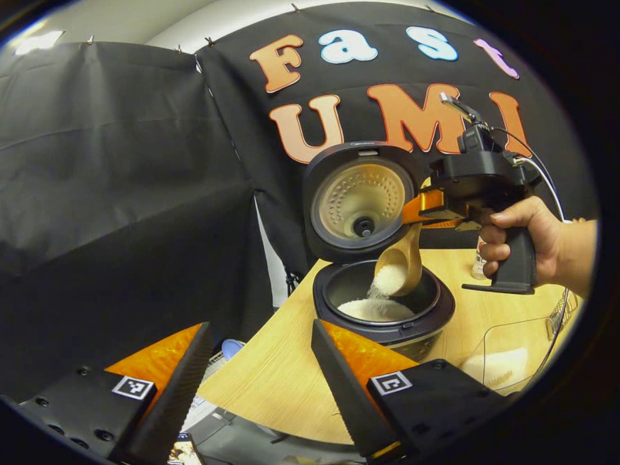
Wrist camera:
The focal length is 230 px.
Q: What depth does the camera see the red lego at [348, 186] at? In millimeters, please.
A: no red lego in this image
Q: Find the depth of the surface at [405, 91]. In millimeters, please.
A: 602 mm
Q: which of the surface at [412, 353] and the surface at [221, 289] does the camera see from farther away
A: the surface at [221, 289]
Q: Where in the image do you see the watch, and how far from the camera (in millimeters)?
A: no watch in this image
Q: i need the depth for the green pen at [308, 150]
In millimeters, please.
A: not in view
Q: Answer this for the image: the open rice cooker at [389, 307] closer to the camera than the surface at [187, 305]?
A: yes
